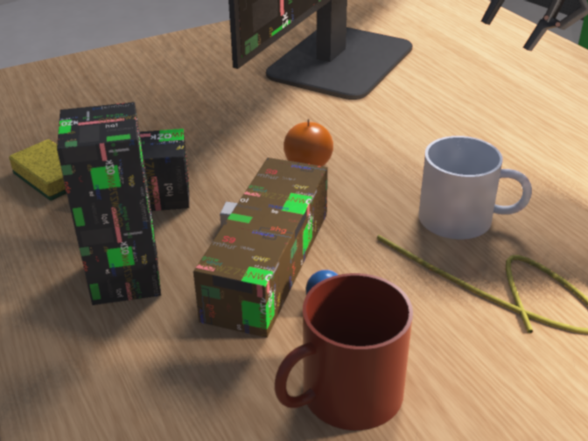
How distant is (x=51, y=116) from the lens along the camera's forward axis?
3.607 ft

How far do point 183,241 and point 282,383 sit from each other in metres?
0.293

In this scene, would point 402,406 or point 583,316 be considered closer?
point 402,406

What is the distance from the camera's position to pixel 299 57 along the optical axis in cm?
122.4

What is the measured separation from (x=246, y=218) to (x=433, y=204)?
21.4 centimetres

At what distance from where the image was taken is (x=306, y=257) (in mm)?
843

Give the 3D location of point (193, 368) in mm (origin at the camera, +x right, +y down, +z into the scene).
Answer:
(-93, 137, 716)

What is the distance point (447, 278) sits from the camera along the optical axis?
810 millimetres

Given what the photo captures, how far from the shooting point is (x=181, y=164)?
0.881 m

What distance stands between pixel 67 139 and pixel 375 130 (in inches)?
19.25

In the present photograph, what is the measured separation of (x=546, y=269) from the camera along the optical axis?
0.816 m

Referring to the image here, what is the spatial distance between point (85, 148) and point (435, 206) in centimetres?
38.5

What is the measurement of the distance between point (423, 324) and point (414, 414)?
0.369 feet

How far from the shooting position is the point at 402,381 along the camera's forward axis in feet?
2.143

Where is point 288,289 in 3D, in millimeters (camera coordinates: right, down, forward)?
(-6, 70, 791)

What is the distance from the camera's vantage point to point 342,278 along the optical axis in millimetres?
670

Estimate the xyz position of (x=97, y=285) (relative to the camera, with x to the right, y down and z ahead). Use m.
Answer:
(-0.196, 0.065, 0.771)

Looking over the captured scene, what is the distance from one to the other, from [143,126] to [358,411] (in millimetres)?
581

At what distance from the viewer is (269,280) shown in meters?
0.718
